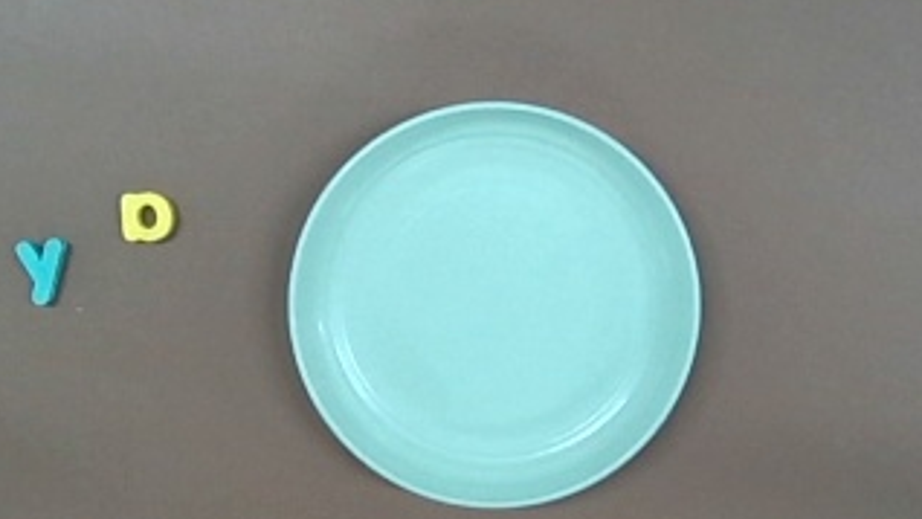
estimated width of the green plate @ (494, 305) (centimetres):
20
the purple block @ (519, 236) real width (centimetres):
purple block not visible
